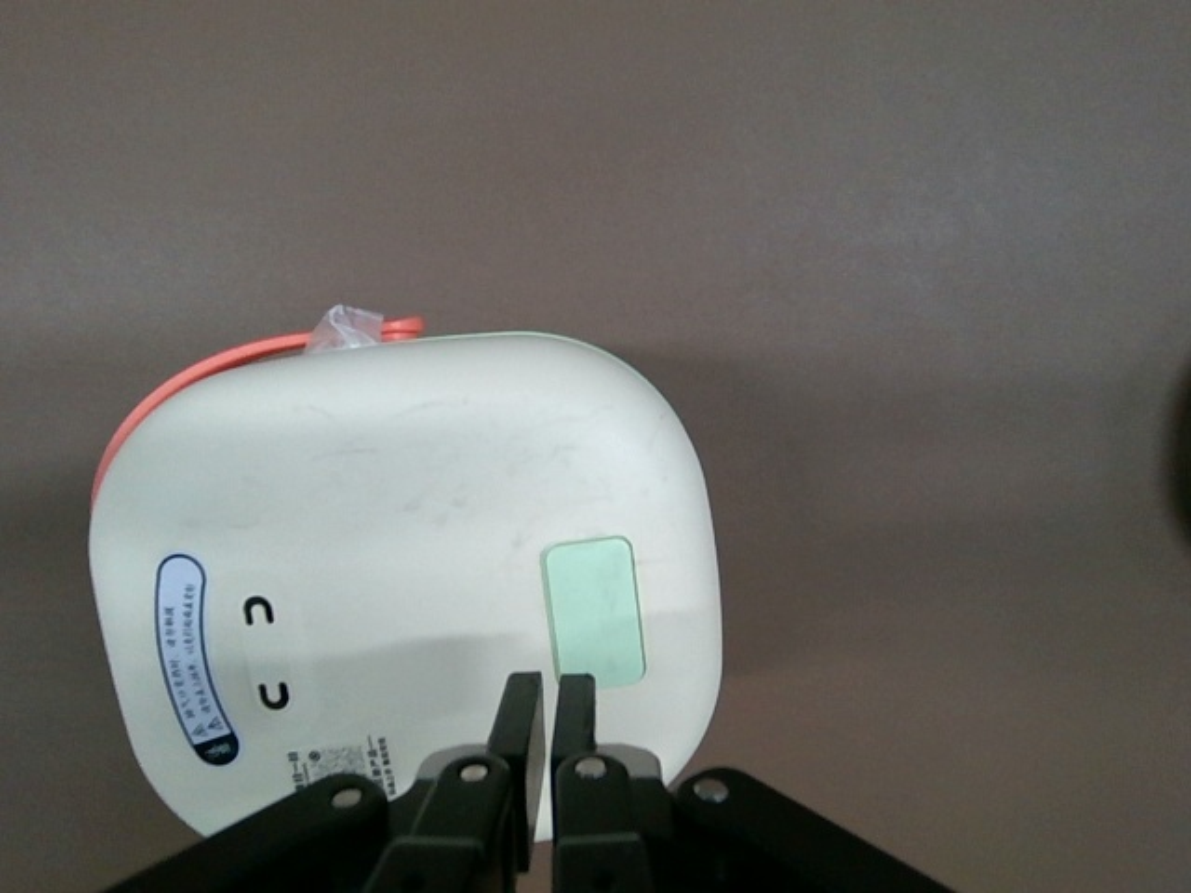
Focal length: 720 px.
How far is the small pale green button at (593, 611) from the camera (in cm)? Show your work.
Physical size ≈ 4.2 cm
Endpoints: (585, 542), (602, 684)
Size in the image = √((602 − 585)² + (684 − 542)²) = 143 px
Distance = focal length × physical size / size in the image = 720 × 4.2 / 143 = 21.1 cm
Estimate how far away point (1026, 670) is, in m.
0.41
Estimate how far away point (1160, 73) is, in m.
0.36
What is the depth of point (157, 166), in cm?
35.7
